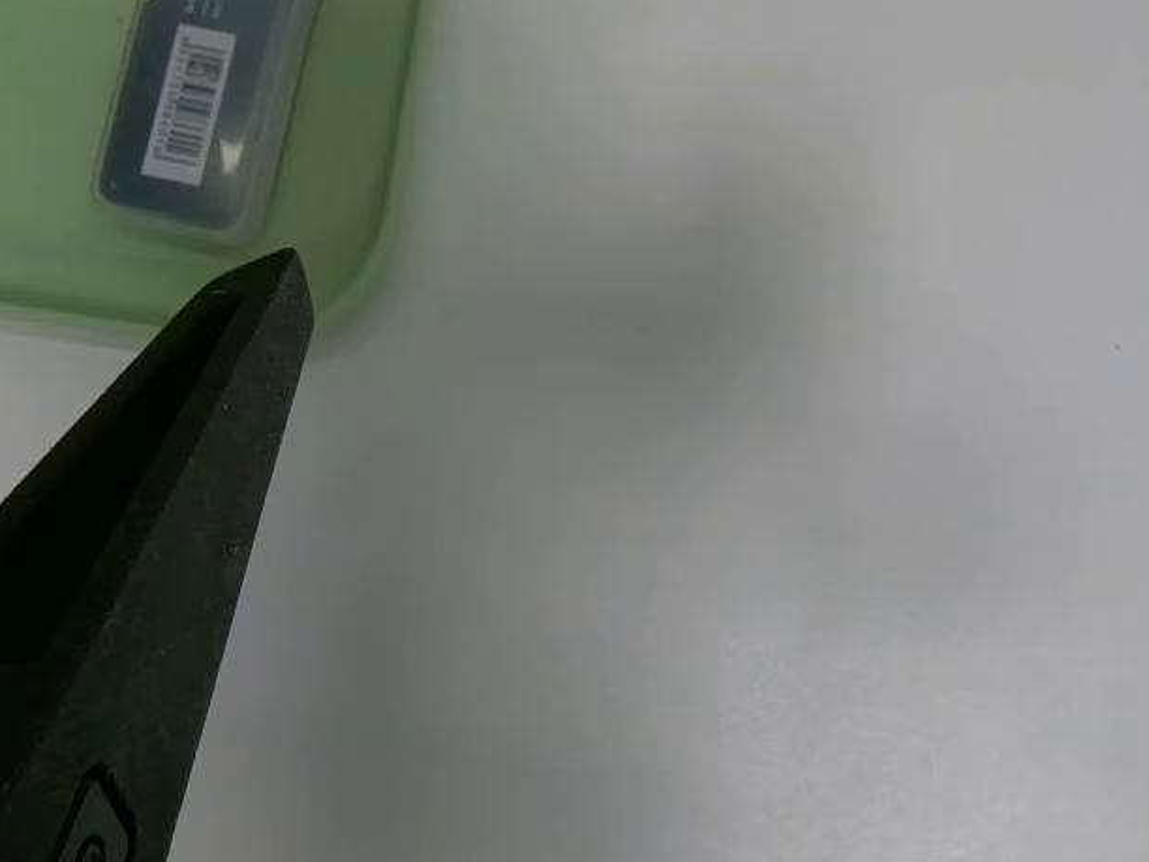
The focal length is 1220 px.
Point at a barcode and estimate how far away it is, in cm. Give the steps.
Location: (201, 47)
Endpoints: (170, 179), (206, 29)
Apparent size = sqrt((206 - 170)^2 + (179 - 29)^2) = 154 px
True size: about 3.4 cm
Depth = focal length * true size / apparent size = 1220 * 3.4 / 154 = 26.9 cm
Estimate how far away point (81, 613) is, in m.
0.08
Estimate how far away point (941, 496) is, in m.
0.27
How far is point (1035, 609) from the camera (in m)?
0.27
